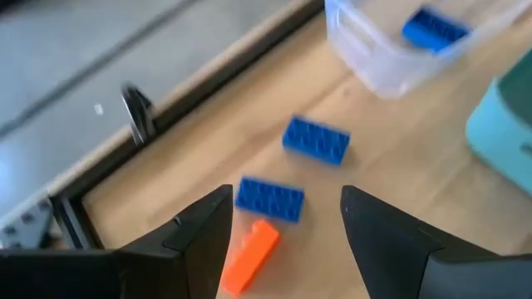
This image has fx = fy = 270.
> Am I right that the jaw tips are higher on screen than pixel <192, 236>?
Yes.
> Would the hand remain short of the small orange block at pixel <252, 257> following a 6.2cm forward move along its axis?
yes
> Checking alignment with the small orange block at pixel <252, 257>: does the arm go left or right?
For the small orange block at pixel <252, 257>, it's left.
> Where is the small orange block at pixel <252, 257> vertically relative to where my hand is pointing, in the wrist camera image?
11.4cm down.
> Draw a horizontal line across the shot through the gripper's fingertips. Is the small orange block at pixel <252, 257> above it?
No.
